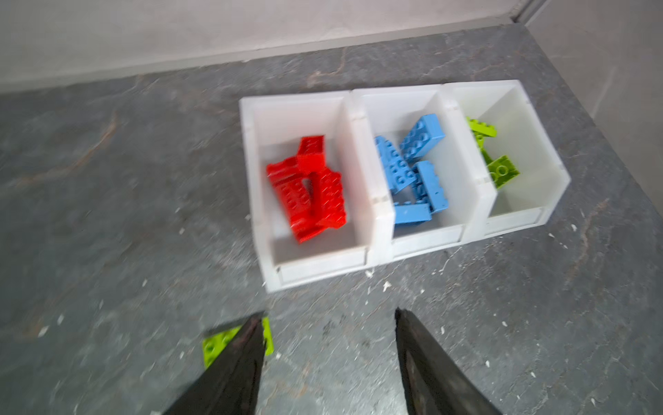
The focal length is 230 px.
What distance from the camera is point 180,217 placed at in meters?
0.268

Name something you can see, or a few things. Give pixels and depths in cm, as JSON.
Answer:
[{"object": "blue bricks", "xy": [412, 168], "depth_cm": 31.6}, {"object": "green bricks", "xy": [502, 171], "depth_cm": 32.2}, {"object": "red bricks", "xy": [309, 191], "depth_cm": 28.6}]

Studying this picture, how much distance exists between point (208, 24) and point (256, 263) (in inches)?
12.47

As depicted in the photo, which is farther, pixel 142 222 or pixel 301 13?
pixel 301 13

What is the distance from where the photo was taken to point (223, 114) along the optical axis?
0.317m

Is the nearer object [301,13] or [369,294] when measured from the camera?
[369,294]

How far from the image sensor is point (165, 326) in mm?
233

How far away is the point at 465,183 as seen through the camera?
0.263 metres

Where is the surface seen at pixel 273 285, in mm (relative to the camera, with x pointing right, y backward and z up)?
(-57, -228, -81)

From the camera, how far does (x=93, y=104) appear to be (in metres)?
0.293

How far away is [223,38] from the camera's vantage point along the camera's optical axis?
1.142 ft

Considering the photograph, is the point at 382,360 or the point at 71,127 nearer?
the point at 382,360

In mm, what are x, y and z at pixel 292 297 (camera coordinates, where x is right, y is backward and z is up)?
(-44, -260, -105)

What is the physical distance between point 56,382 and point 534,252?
0.554m

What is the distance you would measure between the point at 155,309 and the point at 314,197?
19.5 cm

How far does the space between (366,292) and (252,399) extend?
0.208 m

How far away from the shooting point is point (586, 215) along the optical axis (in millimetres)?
363

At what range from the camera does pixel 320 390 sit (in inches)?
9.32
